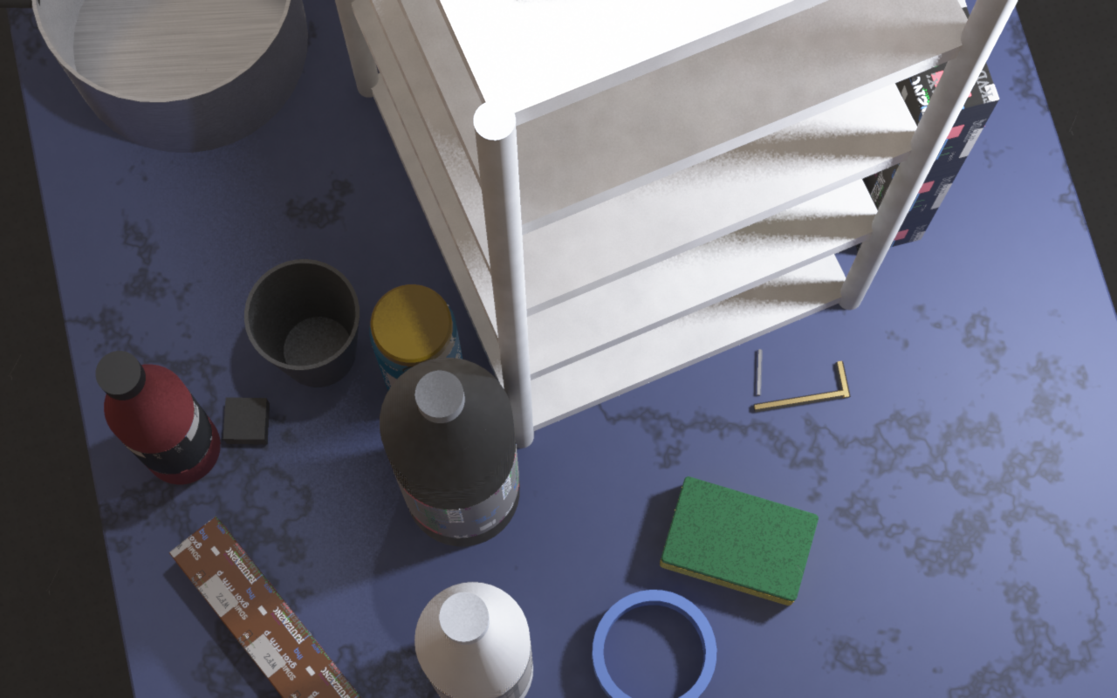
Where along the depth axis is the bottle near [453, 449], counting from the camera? About 127 cm.
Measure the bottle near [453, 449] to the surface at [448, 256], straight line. About 32 cm.
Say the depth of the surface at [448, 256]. About 157 cm.
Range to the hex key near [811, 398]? About 155 cm.
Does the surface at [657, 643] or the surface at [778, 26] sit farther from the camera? The surface at [657, 643].
